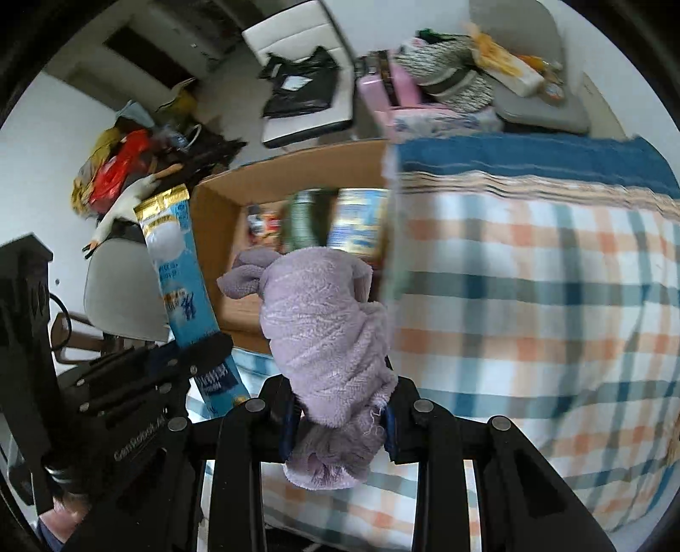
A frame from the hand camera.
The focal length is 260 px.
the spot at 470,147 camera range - 33.6 cm
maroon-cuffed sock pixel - not in the image
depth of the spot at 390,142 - 27.3 cm
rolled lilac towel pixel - 322,322
